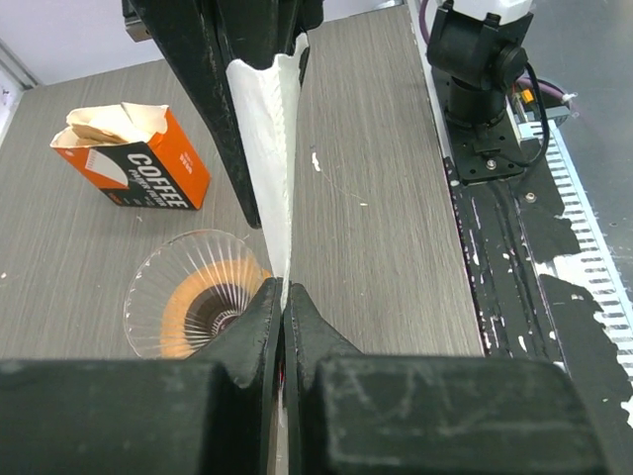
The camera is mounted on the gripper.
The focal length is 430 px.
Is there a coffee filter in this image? yes
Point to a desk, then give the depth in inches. <372, 228>, 19.3in
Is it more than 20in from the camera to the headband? not in this picture
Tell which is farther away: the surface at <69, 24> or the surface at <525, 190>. the surface at <69, 24>
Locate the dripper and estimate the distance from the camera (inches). <165, 297>, 12.0in
